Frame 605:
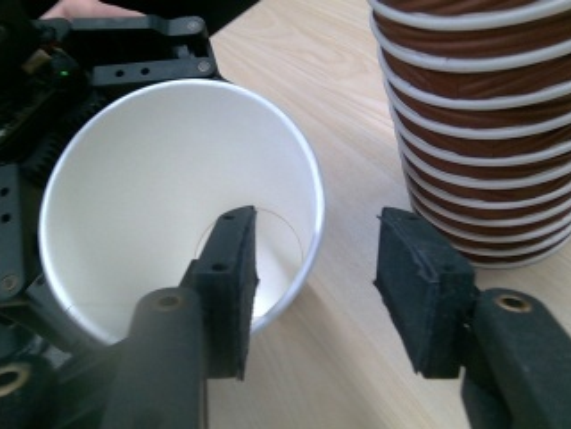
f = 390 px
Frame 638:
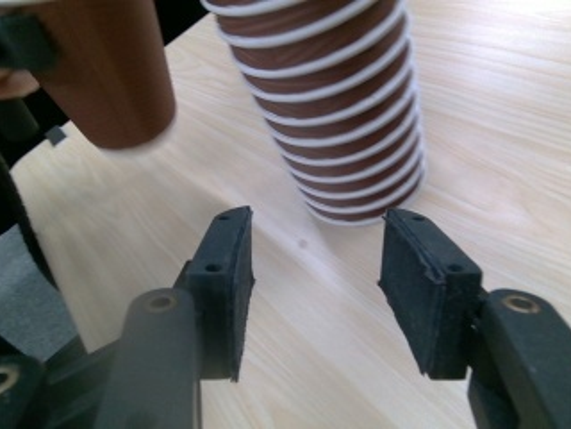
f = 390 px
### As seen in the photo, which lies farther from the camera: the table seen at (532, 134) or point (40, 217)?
point (40, 217)

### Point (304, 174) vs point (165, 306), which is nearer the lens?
point (165, 306)

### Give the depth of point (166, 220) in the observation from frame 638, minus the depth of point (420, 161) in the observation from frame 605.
0.146 m

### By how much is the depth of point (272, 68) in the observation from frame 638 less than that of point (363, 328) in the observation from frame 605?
0.048 m

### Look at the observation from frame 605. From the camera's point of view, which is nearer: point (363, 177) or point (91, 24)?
point (91, 24)

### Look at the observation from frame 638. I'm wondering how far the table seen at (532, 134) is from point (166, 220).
0.268 m

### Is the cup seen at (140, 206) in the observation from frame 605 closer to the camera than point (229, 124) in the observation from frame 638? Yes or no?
yes

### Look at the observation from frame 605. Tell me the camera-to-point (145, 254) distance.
0.147 m

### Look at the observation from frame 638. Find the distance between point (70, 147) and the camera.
0.455 m

